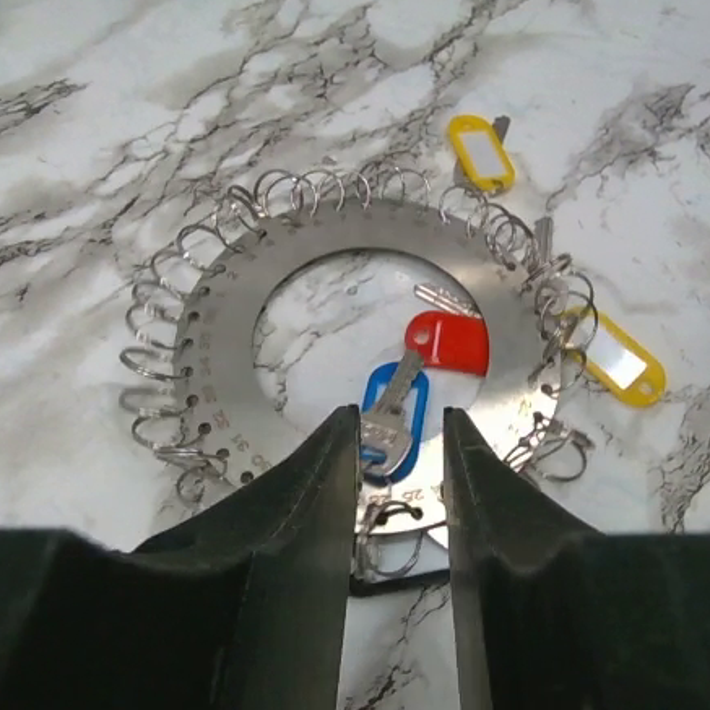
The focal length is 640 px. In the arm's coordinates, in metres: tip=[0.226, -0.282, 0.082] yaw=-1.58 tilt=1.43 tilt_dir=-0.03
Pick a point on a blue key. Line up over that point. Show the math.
Blue key: pixel (382, 376)
Where the gripper would land: (382, 511)
Error right in the image: about -0.002 m
Error up in the image: about 0.051 m
Image right, in the arm's axes = (cos(yaw), sin(yaw)) = (cos(-1.58), sin(-1.58)) = (-0.009, -1.000)
Image up, in the arm's axes = (-sin(yaw), cos(yaw)) = (1.000, -0.009)
Move = error right * image right + error up * image up = -0.002 * (-0.009, -1.000) + 0.051 * (1.000, -0.009) = (0.051, 0.002) m
New position = tip + move = (0.226, -0.282) + (0.051, 0.002) = (0.277, -0.280) m
Length of the move = sqrt(0.051^2 + 0.002^2) = 0.051 m
Lined up to begin with (within 0.02 m)? 0.051 >= 0.02, so no
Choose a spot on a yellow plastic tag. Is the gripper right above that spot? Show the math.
Yellow plastic tag: pixel (483, 158)
Where the gripper would land: (382, 511)
Error right in the image: about 0.039 m
Error up in the image: about 0.164 m
Image right, in the arm's axes = (cos(yaw), sin(yaw)) = (cos(-1.58), sin(-1.58)) = (-0.009, -1.000)
Image up, in the arm's axes = (-sin(yaw), cos(yaw)) = (1.000, -0.009)
Move = error right * image right + error up * image up = 0.039 * (-0.009, -1.000) + 0.164 * (1.000, -0.009) = (0.164, -0.040) m
New position = tip + move = (0.226, -0.282) + (0.164, -0.040) = (0.390, -0.322) m
Length of the move = sqrt(0.164^2 + (-0.040)^2) = 0.169 m
Lined up (within 0.02 m)? 0.169 >= 0.02, so no
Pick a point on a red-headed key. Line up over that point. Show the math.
Red-headed key: pixel (450, 343)
Where the gripper would land: (382, 511)
Error right in the image: about 0.022 m
Error up in the image: about 0.064 m
Image right, in the arm's axes = (cos(yaw), sin(yaw)) = (cos(-1.58), sin(-1.58)) = (-0.009, -1.000)
Image up, in the arm's axes = (-sin(yaw), cos(yaw)) = (1.000, -0.009)
Move = error right * image right + error up * image up = 0.022 * (-0.009, -1.000) + 0.064 * (1.000, -0.009) = (0.064, -0.023) m
New position = tip + move = (0.226, -0.282) + (0.064, -0.023) = (0.290, -0.305) m
Length of the move = sqrt(0.064^2 + (-0.023)^2) = 0.068 m
Lined up to begin with (within 0.02 m)? 0.068 >= 0.02, so no
